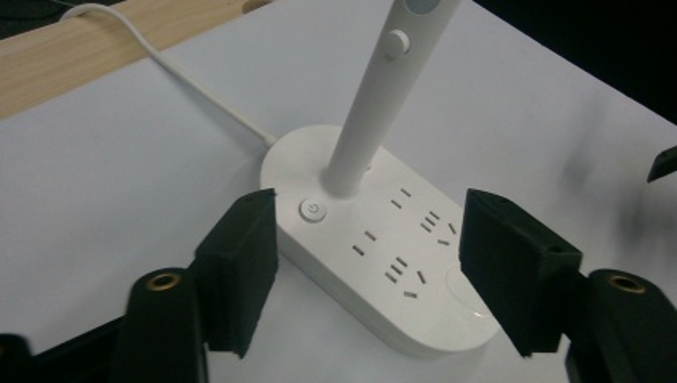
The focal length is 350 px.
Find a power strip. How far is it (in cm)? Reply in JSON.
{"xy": [372, 243], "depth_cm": 20.7}
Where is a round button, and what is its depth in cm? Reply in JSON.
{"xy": [312, 208], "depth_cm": 20.6}
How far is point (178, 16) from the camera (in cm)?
33.5
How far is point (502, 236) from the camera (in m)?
0.082
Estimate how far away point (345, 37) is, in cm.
35.6
